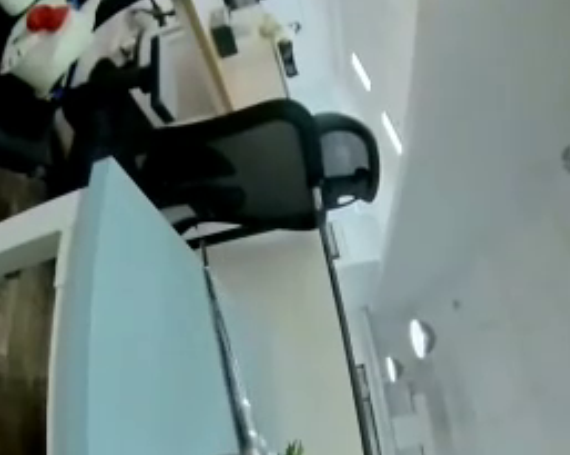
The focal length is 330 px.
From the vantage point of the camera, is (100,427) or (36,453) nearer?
(100,427)

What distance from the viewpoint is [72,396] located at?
215mm

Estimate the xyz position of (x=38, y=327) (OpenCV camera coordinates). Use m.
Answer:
(-0.862, 0.320, 0.961)

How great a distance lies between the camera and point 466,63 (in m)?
2.503

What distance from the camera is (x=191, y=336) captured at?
454 millimetres

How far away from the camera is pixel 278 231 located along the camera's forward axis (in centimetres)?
121.3

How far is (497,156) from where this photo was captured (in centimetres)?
317.5

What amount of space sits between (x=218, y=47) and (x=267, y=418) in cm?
137.2

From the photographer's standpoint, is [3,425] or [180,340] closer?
[180,340]

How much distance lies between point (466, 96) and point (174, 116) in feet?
9.487

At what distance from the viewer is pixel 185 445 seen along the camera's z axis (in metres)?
0.331

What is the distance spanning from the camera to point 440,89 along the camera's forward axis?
9.027ft

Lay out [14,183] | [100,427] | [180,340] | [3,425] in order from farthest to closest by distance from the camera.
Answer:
[14,183]
[3,425]
[180,340]
[100,427]

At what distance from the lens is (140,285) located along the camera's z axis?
0.350 meters

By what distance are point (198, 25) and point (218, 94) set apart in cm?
29.5

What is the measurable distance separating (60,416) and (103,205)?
20.3cm

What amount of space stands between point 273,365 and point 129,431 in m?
0.769

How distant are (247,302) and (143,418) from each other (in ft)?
2.682

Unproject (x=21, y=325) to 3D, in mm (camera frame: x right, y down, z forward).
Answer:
(-874, 291, 888)

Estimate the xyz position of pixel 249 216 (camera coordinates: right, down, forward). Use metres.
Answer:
(-0.116, -0.038, 1.110)

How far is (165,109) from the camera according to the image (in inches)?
25.07

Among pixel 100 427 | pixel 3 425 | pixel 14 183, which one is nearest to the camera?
pixel 100 427

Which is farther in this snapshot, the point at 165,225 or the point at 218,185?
the point at 218,185
